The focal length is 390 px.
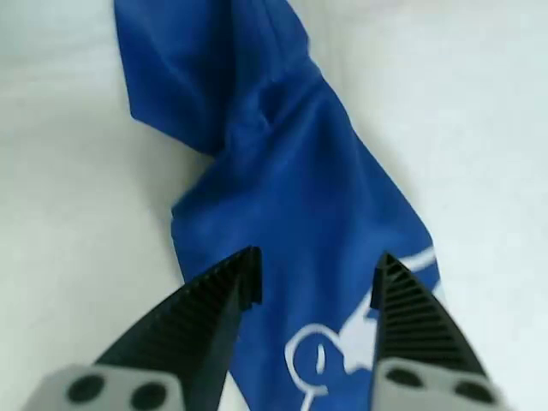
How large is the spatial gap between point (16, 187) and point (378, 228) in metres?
0.17

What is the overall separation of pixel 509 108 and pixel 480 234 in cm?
6.7

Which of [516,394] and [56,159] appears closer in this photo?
[56,159]

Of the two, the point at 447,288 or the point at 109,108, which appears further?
the point at 447,288

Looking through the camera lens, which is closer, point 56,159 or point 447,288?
point 56,159

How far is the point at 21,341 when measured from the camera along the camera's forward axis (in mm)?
174

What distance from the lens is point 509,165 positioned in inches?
8.01

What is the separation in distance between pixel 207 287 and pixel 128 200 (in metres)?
0.09

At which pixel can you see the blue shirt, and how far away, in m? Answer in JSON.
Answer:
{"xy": [290, 189], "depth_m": 0.188}

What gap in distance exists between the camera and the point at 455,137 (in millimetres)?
198

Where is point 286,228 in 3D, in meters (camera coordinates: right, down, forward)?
(0.002, 0.011, 0.190)

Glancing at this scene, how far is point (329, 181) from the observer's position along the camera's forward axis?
190mm

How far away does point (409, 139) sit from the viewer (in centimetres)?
19.4

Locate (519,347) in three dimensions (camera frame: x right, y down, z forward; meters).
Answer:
(0.132, 0.079, 0.215)

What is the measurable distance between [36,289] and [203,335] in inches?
4.85

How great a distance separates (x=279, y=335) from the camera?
193 mm

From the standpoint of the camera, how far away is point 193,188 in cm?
18.0

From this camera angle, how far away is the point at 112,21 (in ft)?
0.56
